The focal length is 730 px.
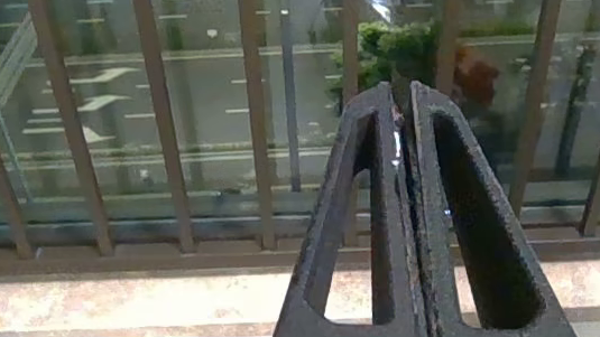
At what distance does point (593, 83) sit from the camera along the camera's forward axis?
101.3 cm

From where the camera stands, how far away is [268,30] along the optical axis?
96.0cm

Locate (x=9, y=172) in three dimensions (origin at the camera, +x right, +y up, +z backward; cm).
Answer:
(-43.2, -0.6, -110.9)

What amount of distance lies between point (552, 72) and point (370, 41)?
0.860 feet

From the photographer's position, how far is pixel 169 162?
3.568 ft

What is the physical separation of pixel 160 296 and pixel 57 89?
35.4cm

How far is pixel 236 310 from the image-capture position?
3.669 ft

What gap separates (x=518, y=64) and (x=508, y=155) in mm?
158

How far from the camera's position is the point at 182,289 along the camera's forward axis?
3.781ft

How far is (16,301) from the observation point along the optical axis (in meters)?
1.162

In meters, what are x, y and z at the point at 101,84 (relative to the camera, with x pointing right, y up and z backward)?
(-0.272, 0.117, -1.014)

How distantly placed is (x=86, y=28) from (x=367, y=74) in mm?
377

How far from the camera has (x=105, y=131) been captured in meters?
1.063

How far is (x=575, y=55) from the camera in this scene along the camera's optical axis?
0.984 metres

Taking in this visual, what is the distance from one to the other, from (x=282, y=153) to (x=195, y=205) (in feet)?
0.556

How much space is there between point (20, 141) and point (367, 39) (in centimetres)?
52.3

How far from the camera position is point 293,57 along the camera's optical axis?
3.238 feet

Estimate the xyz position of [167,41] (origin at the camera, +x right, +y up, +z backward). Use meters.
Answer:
(-0.174, 0.169, -0.973)
